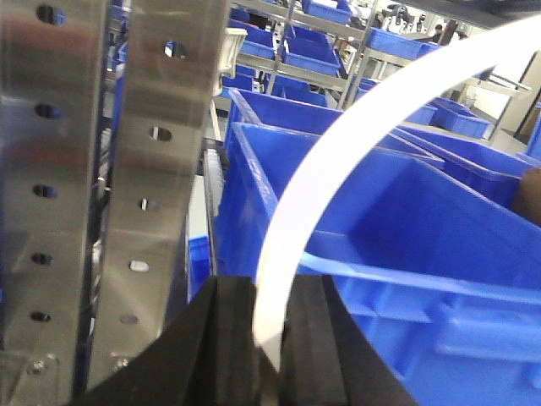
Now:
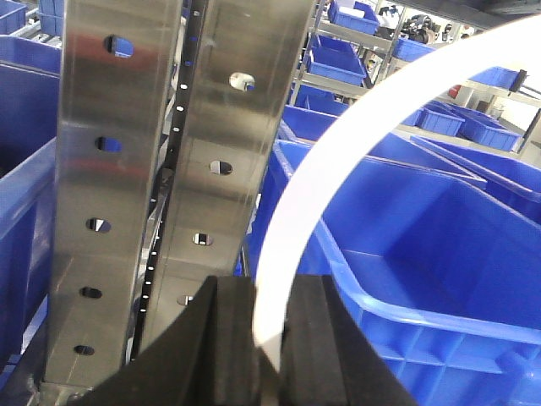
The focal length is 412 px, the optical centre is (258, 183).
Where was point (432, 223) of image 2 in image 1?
[392, 201]
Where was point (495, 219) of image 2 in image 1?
[447, 193]
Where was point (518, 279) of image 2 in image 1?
[467, 248]
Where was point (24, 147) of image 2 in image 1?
out of view
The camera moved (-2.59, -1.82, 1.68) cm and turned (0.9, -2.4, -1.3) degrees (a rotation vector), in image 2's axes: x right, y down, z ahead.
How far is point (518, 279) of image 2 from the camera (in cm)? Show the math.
Match in image 1: (467, 248)
Lens distortion: small
Without the rotation = (467, 248) rotated by (-0.9, 2.4, 1.3) degrees = (488, 261)
Disparity in x = 488 - 518 = -30 px
Pixels from centre = 488 - 258 = 230 px
Depth = (focal length · move right - pixels from centre · move ahead) / disparity = (412 · (-2.59) - 230 · 1.68) / (-30) = (-1067.08 - 386.4) / (-30) = -1453.48 / (-30) = 48.4 cm
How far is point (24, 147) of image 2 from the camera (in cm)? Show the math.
Match in image 1: out of view, so can't triangulate
Estimated depth ≈ 59.7 cm
